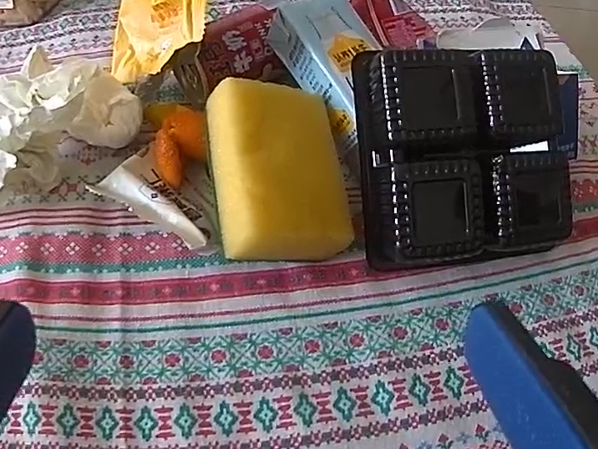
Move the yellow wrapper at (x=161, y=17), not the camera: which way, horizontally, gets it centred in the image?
right

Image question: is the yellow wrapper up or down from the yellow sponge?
up

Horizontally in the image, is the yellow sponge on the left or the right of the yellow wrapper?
right

